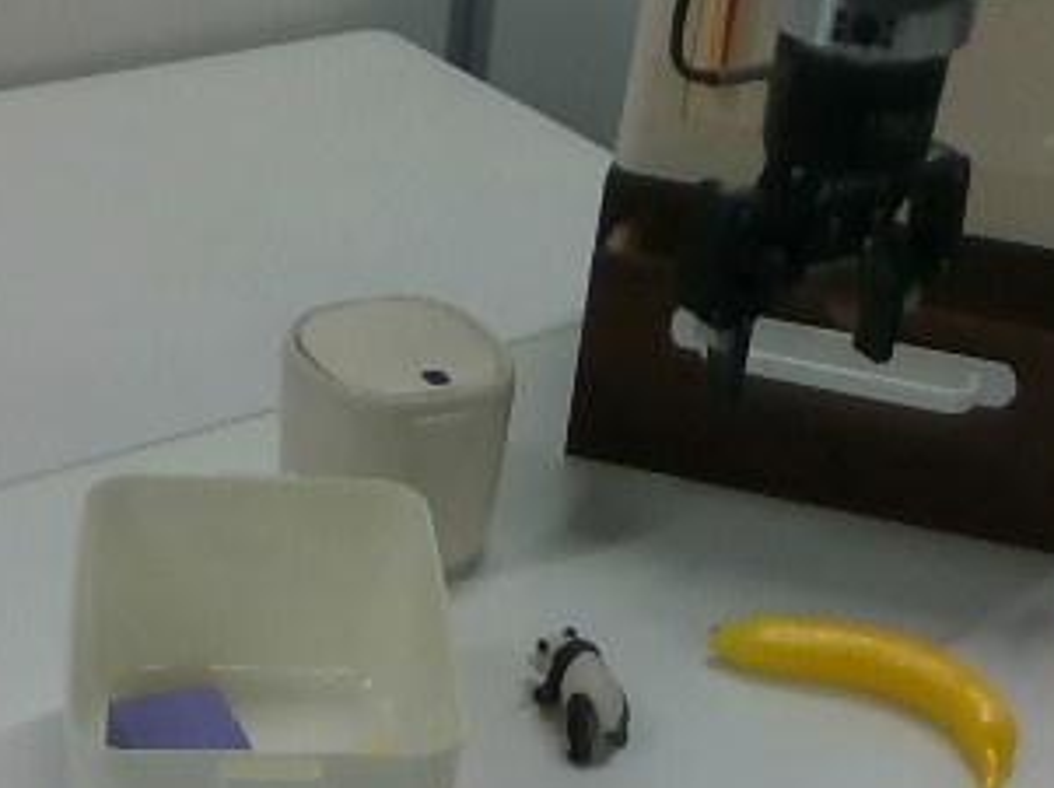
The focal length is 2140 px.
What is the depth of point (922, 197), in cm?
99.5
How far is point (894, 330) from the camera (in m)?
1.021
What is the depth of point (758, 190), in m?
0.940
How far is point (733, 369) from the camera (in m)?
0.983
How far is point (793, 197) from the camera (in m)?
0.940
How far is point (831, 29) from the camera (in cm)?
88.9
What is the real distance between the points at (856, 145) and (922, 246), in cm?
11.8
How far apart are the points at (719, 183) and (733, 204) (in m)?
0.016
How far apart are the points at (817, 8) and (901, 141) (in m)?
0.071
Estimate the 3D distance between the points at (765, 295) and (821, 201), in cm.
4.8
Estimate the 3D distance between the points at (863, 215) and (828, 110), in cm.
7.2
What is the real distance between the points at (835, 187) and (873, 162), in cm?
3.2
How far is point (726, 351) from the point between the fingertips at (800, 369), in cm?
5.9
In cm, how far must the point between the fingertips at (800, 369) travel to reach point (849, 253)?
6.6
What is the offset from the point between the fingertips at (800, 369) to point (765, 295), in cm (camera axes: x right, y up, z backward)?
-2.6, 2.8, 5.7
